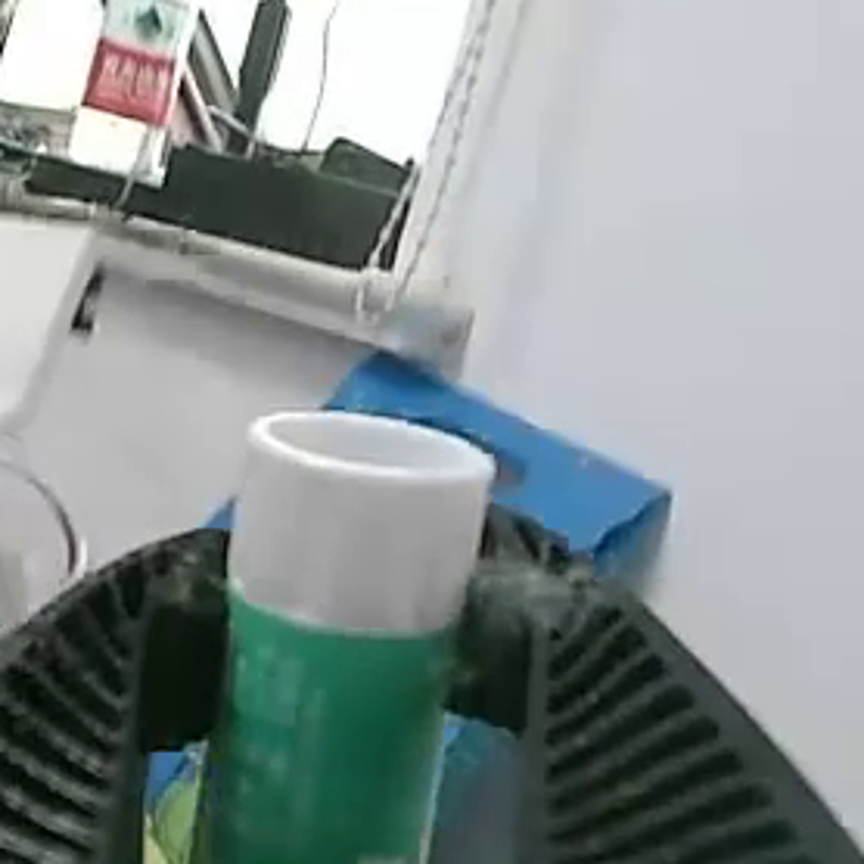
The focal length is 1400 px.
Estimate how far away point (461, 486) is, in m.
0.111
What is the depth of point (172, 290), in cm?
81.6
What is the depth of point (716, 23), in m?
0.603
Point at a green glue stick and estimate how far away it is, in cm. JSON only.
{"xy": [355, 505], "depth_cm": 10.8}
